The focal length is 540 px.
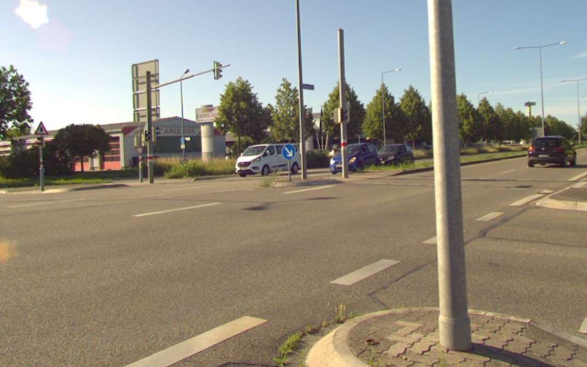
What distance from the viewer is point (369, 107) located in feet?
253

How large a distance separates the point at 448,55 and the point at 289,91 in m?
55.4

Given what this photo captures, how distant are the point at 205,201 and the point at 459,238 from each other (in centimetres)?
836

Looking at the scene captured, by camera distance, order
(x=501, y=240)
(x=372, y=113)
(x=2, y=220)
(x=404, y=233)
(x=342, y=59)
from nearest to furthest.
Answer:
(x=501, y=240)
(x=404, y=233)
(x=2, y=220)
(x=342, y=59)
(x=372, y=113)

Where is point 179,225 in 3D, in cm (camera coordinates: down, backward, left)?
(82, -1090, 231)

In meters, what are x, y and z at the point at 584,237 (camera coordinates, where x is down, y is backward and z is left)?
(0.81, -8.82, -4.52)

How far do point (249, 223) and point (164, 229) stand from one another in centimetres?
178

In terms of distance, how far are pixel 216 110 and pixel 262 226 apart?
1676 inches

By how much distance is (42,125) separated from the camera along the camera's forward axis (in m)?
27.9

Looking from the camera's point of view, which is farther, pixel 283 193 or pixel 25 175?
pixel 25 175

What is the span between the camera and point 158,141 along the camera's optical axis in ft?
100

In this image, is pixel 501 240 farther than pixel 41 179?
No

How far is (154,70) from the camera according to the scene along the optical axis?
30.1 meters

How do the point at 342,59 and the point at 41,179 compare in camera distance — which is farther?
the point at 41,179

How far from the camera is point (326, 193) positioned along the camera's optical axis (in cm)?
1771

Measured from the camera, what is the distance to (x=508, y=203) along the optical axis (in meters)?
14.0

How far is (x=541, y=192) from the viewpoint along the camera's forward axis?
17.3m

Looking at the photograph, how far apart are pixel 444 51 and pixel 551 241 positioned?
6.05 metres

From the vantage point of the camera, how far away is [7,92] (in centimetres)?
4976

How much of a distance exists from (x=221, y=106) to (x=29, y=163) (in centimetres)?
1747

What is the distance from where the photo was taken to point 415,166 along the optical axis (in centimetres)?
3145

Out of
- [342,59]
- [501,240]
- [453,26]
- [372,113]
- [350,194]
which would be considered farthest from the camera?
[372,113]

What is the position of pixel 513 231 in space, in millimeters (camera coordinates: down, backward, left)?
(778, -9494, -3701)
